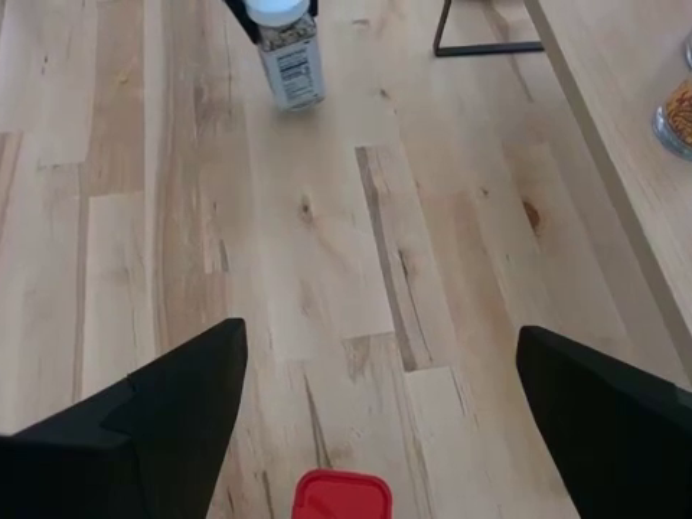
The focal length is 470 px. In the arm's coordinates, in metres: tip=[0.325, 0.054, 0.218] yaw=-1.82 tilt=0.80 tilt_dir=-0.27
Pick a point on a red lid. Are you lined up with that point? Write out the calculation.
Red lid: at (336, 495)
Going straight down, the gripper lands at: (350, 434)
Offset right in the picture ≈ -0.011 m
Offset up in the picture ≈ -0.036 m
Picture right, in the arm's axes = (cos(yaw), sin(yaw)) = (cos(-1.82), sin(-1.82)) = (-0.247, -0.969)
Picture up, in the arm's axes = (-sin(yaw), cos(yaw)) = (0.969, -0.247)
Move = offset right · picture right + offset up · picture up = -0.011 · (-0.247, -0.969) + (-0.036) · (0.969, -0.247) = (-0.032, 0.020) m
Target = tip + move = (0.325, 0.054) + (-0.032, 0.020) = (0.293, 0.074) m
Length of the move = √((-0.032)² + 0.020²) = 0.038 m
Lined up (within 0.02 m)? 0.038 ≥ 0.02, so no
